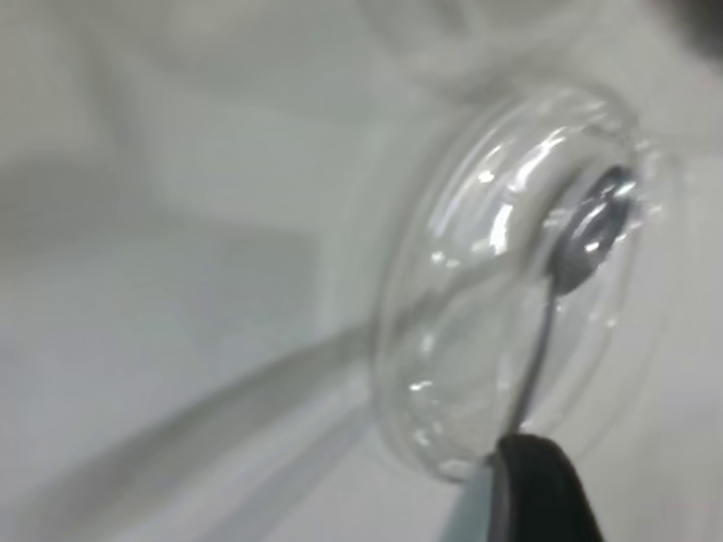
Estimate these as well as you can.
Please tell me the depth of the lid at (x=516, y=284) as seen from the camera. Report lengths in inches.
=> 9.1 inches.
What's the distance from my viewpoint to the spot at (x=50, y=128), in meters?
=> 0.126 meters.
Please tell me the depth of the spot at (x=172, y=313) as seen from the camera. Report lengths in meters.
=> 0.151 meters.
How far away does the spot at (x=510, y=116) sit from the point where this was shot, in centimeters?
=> 20.9 centimeters.
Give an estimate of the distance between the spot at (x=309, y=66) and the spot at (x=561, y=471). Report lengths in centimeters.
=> 8.1 centimeters.
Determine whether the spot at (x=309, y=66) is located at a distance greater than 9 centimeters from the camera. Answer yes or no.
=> Yes.
